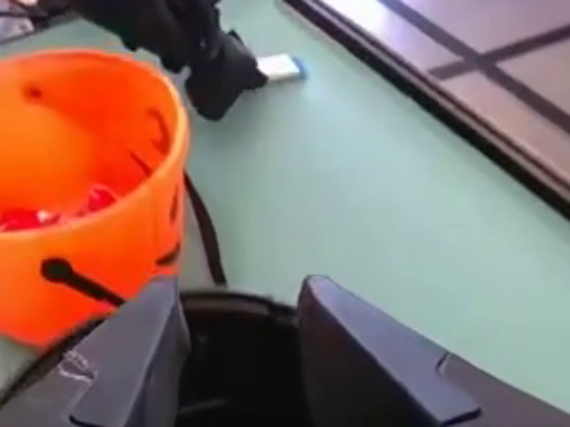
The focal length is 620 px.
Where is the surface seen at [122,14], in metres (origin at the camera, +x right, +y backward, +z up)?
(-0.120, -0.447, 0.148)

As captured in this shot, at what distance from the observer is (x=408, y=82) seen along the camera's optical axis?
592mm

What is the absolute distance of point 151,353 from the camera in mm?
73

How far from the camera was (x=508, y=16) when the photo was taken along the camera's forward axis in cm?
245.5

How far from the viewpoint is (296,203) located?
1.621ft

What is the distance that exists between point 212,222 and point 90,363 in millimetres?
412

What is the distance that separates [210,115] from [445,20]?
7.089 ft

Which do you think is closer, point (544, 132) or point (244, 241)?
point (244, 241)

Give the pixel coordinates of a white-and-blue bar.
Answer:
(281, 65)

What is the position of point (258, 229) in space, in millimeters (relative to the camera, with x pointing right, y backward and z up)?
(-21, -474, -12)

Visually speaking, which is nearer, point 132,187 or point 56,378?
point 56,378

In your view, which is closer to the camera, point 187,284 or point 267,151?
point 187,284

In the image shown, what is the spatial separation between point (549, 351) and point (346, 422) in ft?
1.184

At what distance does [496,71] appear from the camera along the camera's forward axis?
2.197 meters

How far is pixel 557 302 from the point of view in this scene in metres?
0.433

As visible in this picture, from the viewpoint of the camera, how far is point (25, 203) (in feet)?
1.449

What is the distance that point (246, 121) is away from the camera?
1.859ft

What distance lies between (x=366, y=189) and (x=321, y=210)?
4.4cm
